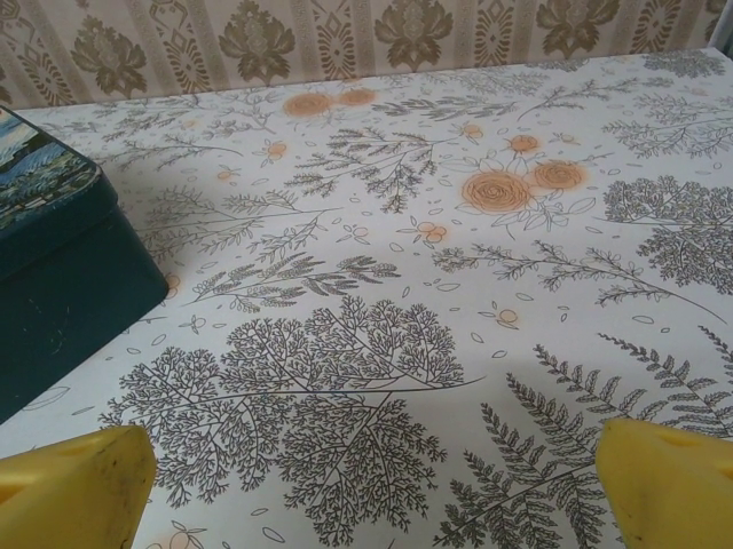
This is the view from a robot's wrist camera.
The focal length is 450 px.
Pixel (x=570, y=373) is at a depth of 185 mm.
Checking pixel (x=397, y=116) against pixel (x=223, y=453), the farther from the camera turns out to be pixel (x=397, y=116).
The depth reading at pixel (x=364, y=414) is 181 mm.
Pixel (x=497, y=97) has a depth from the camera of 345 mm.
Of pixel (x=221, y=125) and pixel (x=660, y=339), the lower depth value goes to pixel (x=660, y=339).
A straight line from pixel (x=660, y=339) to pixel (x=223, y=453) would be 188 mm long.
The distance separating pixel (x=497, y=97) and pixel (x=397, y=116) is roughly 80 mm.
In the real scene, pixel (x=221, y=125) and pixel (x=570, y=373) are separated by 309 mm, point to point.
